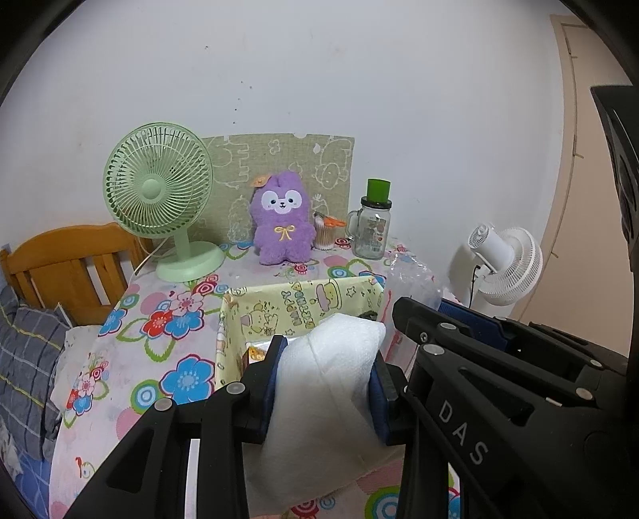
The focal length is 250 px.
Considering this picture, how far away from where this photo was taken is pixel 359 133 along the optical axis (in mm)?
549

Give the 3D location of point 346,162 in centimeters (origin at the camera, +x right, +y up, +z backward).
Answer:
(6.2, 30.2, -58.3)

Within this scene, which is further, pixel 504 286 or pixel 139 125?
pixel 504 286

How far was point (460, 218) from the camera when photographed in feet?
2.44

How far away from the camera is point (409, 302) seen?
120 millimetres

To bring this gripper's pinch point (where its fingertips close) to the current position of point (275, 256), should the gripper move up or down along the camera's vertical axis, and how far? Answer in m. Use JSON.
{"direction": "up", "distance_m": 0.084}

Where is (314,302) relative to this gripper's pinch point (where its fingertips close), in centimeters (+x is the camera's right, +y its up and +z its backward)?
(-1.0, 0.5, -18.1)

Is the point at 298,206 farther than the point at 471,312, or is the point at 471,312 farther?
the point at 298,206

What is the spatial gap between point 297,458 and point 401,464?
8.07 inches

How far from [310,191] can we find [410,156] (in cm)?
30.6

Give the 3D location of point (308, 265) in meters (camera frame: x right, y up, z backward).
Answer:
(-0.030, 0.030, -0.540)

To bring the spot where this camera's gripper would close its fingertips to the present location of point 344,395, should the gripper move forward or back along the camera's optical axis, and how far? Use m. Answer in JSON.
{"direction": "back", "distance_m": 0.053}

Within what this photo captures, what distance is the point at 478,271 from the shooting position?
2.237 feet

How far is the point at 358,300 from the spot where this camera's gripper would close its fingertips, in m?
0.20

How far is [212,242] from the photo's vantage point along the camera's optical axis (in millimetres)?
616

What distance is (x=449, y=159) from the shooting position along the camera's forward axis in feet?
2.05

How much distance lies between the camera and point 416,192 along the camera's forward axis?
66.6cm

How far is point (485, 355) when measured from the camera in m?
0.06

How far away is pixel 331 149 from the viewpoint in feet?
1.83

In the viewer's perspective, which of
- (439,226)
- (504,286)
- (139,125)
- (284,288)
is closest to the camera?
(284,288)

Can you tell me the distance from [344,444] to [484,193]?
940mm

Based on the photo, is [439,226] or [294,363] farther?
[439,226]

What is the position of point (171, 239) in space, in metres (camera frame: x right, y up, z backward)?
(-0.412, 0.109, -0.574)

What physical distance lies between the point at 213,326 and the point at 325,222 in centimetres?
33.3

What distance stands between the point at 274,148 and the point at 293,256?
27.3 cm

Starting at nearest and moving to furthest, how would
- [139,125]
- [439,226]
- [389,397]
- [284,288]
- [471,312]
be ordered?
1. [389,397]
2. [471,312]
3. [284,288]
4. [139,125]
5. [439,226]

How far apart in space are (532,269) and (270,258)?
748mm
